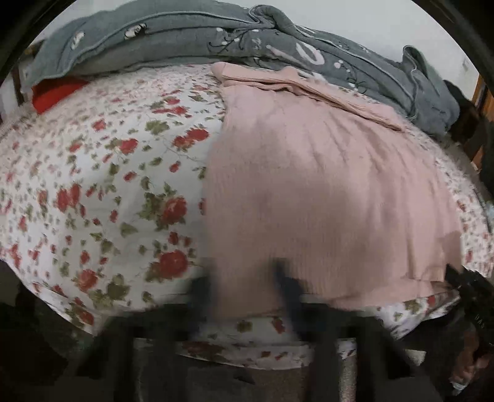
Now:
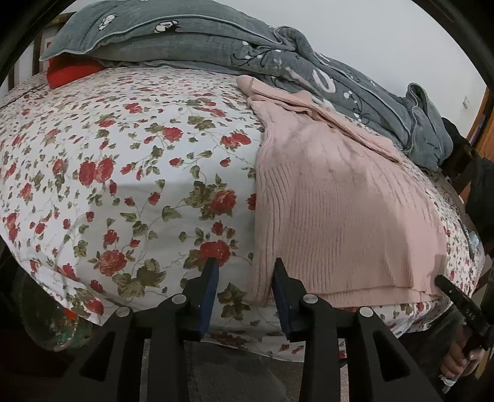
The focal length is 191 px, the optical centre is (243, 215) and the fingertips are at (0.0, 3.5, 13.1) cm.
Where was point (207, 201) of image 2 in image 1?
[159, 211]
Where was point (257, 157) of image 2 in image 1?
[209, 154]
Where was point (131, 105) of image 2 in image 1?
[98, 122]
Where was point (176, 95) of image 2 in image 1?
[143, 100]
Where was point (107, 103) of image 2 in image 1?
[79, 124]
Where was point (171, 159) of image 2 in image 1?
[125, 173]
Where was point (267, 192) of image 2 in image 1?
[216, 194]
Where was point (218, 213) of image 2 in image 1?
[171, 223]
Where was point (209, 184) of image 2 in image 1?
[158, 194]
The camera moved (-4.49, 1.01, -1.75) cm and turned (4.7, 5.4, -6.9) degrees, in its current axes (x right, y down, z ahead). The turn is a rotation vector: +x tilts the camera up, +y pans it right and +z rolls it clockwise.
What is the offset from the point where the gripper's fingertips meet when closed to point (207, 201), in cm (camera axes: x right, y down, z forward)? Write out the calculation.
Match in image 1: (159, 211)
Lens distortion: too large to triangulate
Depth by eye ≈ 13.7 cm
Right of the camera = (x - centre x) · depth / focal length = (207 - 243) · 13.7 / 191 = -2.6 cm
Down from the camera = (y - centre y) · depth / focal length = (201 - 215) · 13.7 / 191 = -1.0 cm
From the fingertips = (right, down, depth) - fingertips = (-2.6, -1.0, 13.7) - (0.0, 3.5, 13.1) = (-2.6, -4.5, 0.6) cm
If I closed now, would that point be between the fingertips? no
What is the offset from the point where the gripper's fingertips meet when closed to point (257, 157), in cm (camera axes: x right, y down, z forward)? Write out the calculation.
Match in image 1: (209, 154)
Lens distortion: small
Corrected for the turn = (209, 154) rotated by (-4.7, -5.4, 6.9) degrees = (198, 165)
Disparity in x = 198 - 257 = -59 px
Pixels from centre = 198 - 243 = -45 px
Depth = (focal length · move right - pixels from centre · move ahead) / disparity = (191 · (-4.49) - (-45) · (-1.75)) / (-59) = (-857.59 - 78.75) / (-59) = -936.34 / (-59) = 15.9 cm
Right of the camera ≈ 1.2 cm
Down from the camera ≈ -5.0 cm
From the fingertips = (right, down, depth) - fingertips = (1.2, -5.0, 15.9) - (0.0, 3.5, 13.1) = (1.2, -8.5, 2.8) cm
If I closed now, would that point be between the fingertips? no
